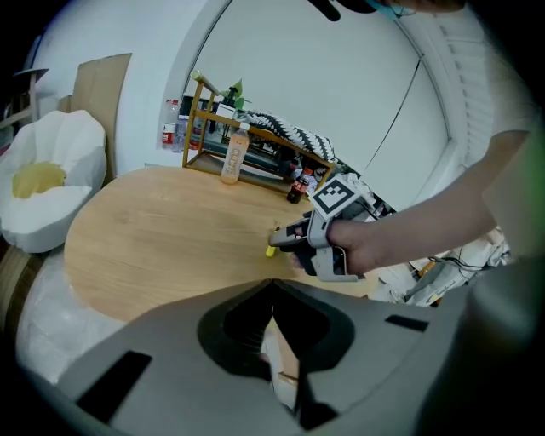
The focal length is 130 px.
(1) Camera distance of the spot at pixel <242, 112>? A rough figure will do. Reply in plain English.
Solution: The z-distance from the camera to the spot at pixel <242, 112> is 46 centimeters.
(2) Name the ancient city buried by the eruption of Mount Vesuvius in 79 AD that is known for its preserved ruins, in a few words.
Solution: Pompeii
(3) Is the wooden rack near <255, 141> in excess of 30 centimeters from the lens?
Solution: Yes
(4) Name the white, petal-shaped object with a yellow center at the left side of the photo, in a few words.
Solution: A flower-shaped seat
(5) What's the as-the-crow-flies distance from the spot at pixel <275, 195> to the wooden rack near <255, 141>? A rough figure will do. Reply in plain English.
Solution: Straight-line distance, the spot at pixel <275, 195> to the wooden rack near <255, 141>: 42 centimeters.
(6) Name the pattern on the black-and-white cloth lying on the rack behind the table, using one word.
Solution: Zigzag
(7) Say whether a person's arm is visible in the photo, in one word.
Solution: Yes
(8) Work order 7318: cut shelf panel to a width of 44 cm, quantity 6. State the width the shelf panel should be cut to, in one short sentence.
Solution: The shelf panel should be cut to a width of 44 cm.
